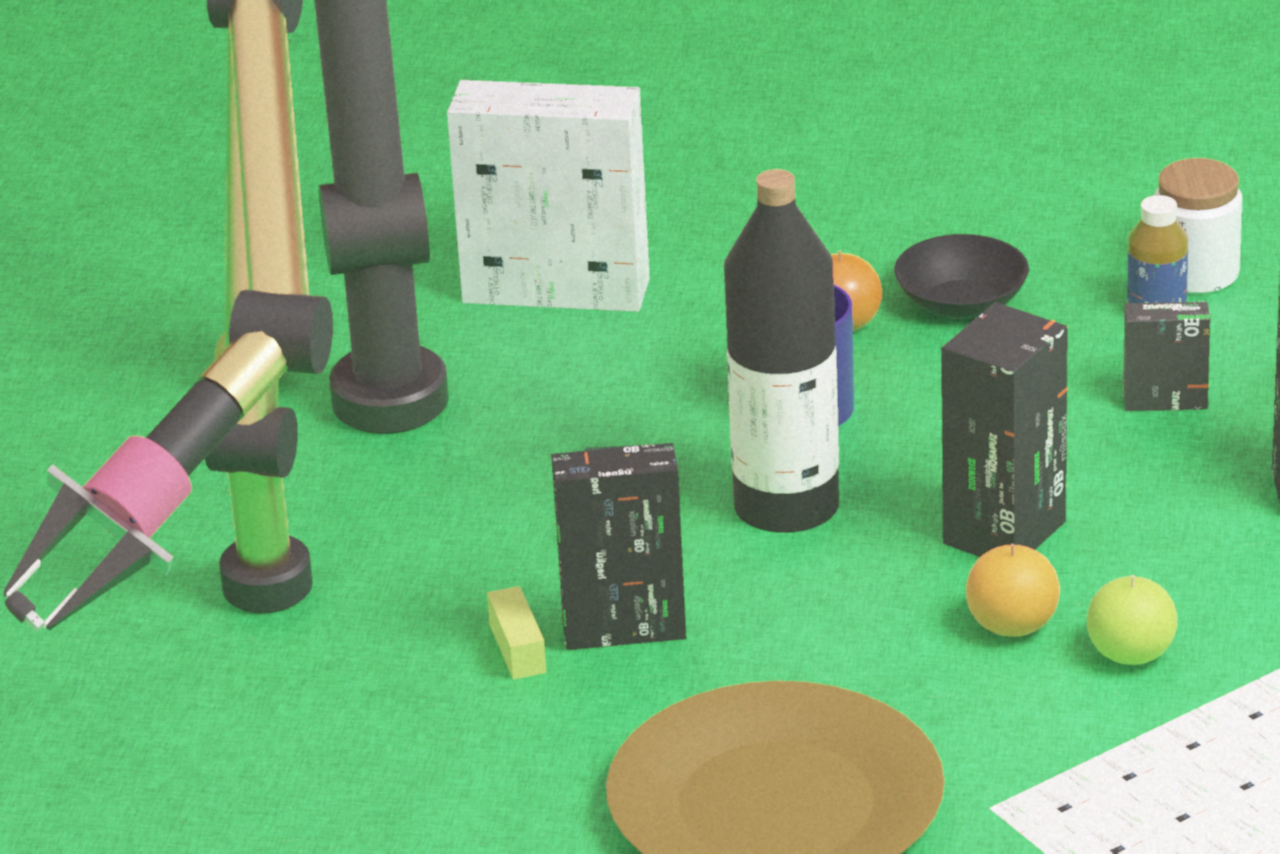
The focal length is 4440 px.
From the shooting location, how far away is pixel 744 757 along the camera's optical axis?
339.6 centimetres

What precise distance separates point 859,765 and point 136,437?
63.4cm

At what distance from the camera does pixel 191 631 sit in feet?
11.726

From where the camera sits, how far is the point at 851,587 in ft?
11.754

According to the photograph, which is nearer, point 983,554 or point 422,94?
point 983,554

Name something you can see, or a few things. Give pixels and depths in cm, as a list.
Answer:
- box [1166,356]: 374.5 cm
- plate [775,774]: 337.7 cm

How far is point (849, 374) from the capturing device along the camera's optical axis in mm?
3767

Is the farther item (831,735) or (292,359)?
(831,735)

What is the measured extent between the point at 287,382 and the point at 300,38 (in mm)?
630

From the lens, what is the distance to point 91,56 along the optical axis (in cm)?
439.2

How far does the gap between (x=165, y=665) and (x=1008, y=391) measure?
0.703 m

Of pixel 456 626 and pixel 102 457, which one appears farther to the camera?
pixel 102 457

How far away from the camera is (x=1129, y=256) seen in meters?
3.867

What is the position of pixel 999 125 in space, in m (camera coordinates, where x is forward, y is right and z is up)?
(4.195, 0.339, 0.285)

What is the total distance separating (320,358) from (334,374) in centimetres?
63.0

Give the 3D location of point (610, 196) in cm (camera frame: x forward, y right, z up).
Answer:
(388.5, -2.6, 20.1)

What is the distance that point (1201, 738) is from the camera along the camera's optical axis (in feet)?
11.142

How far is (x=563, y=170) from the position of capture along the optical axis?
12.724 feet
